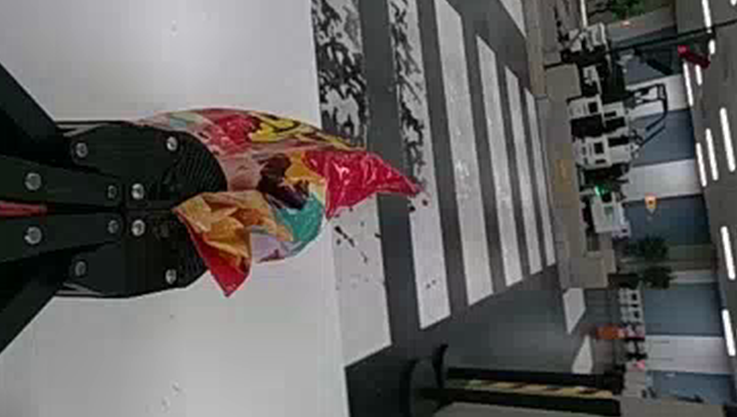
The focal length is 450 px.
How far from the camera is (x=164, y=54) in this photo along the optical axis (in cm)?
36.1

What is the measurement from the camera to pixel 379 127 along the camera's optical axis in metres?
2.22

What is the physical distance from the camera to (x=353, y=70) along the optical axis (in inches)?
81.55

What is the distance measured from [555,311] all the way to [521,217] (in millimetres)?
1646

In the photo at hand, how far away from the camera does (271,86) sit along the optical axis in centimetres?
46.6

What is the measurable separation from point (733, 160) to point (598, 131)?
2.46 m

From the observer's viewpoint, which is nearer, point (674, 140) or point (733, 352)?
point (733, 352)

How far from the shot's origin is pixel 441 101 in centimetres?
300.0

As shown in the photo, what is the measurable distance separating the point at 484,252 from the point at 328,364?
3.03 m

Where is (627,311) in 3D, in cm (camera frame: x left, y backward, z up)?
(-708.8, -1217.3, -283.9)

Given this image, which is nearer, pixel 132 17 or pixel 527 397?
pixel 132 17

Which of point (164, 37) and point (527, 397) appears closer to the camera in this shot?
point (164, 37)

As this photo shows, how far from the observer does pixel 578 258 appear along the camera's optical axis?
6058 millimetres

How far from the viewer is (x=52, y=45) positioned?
289 mm

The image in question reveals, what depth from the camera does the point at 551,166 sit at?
6292mm

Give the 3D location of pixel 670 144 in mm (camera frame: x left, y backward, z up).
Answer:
(-8030, -11801, 1718)

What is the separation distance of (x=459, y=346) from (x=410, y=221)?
0.93 m
